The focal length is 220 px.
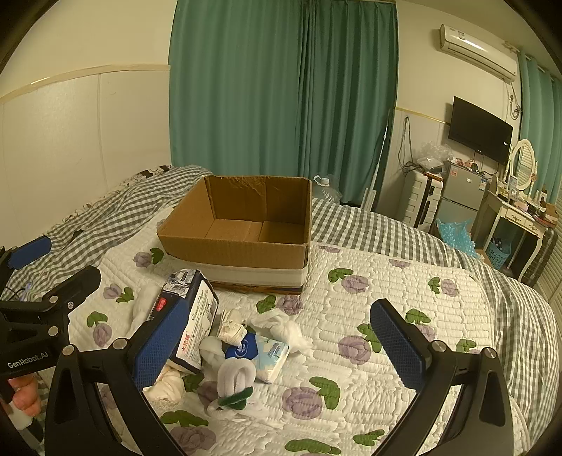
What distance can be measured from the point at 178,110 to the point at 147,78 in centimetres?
24.5

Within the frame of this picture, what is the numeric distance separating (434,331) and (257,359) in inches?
10.63

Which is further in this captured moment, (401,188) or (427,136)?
(401,188)

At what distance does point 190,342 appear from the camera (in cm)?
20.3

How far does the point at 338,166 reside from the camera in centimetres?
215.9

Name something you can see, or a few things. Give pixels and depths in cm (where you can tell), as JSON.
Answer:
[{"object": "dresser", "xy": [516, 217]}, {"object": "blue-and-white small tissue pack", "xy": [261, 354], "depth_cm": 22.4}, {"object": "green band", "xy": [236, 400]}, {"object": "floral tissue pack", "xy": [190, 316]}, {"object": "floral quilt", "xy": [387, 293]}]

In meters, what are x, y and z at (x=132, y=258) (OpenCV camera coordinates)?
(-0.305, 0.061, 0.367)

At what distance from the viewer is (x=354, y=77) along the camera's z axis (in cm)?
168.0

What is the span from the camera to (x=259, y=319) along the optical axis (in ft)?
0.850

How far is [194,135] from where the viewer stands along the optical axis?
100.9cm

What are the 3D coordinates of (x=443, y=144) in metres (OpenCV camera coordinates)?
(1.520, -0.802, 1.497)

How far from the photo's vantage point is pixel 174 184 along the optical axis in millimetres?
653

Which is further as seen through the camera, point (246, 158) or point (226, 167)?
point (246, 158)

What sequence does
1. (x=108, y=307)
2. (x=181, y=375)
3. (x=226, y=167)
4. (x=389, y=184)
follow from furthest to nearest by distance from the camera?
(x=389, y=184)
(x=226, y=167)
(x=108, y=307)
(x=181, y=375)

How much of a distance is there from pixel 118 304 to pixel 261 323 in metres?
0.259

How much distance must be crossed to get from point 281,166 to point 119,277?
5.932 feet

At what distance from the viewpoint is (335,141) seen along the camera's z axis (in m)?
2.060

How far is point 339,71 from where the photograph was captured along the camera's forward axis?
171.9 cm
